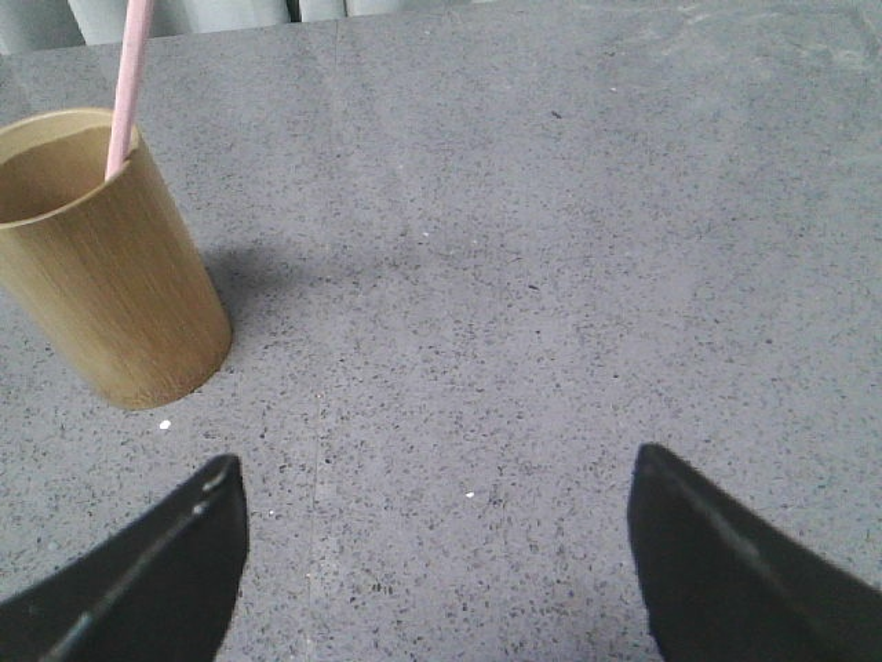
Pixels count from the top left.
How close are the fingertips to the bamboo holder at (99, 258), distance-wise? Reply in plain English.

The distance from the fingertips to the bamboo holder is 22.3 cm.

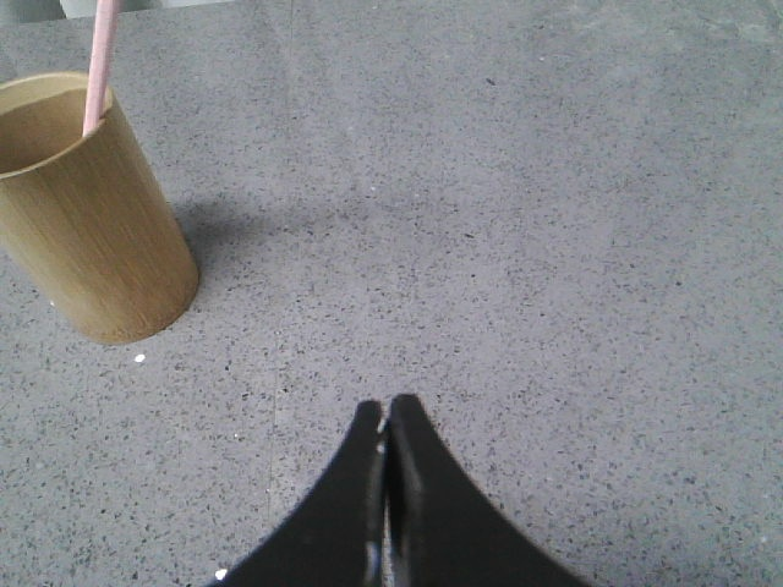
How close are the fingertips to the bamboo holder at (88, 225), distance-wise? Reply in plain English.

The distance from the fingertips to the bamboo holder is 22.7 cm.

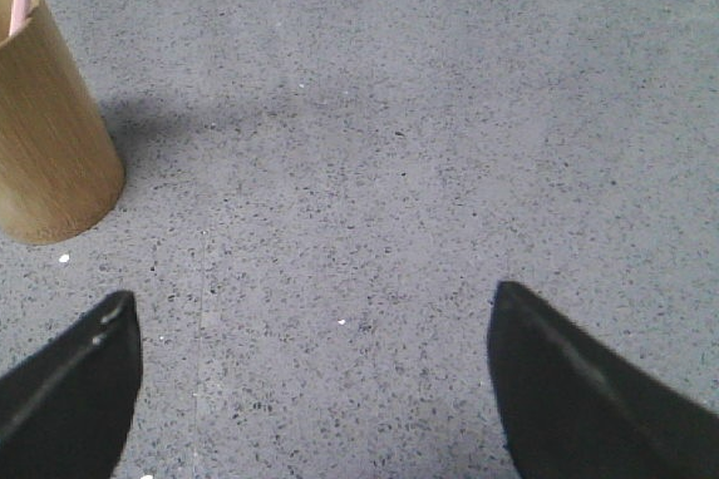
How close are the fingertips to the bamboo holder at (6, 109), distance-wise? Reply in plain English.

The distance from the fingertips to the bamboo holder is 22.4 cm.

